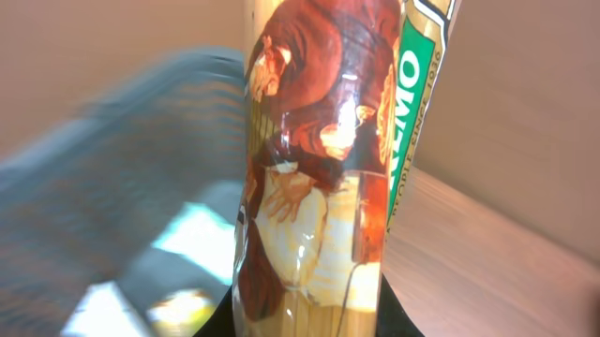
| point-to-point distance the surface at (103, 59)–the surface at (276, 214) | 722 millimetres. |
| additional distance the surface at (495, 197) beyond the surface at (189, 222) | 94 millimetres. |
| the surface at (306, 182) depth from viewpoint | 66 millimetres. |
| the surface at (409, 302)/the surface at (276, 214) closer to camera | The surface at (276, 214). |
